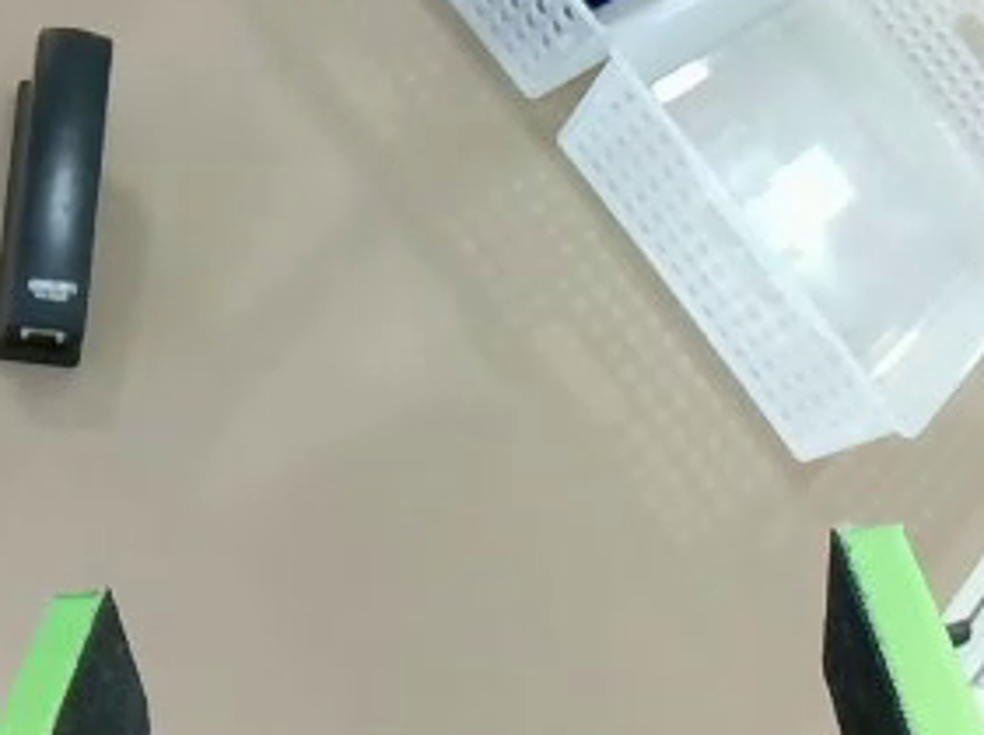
1. Does the stapler have a width larger than 0.6 inches? Format: JSON
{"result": true}
2. What's the overall length of the stapler, in inches? Format: JSON
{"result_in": 4.7}
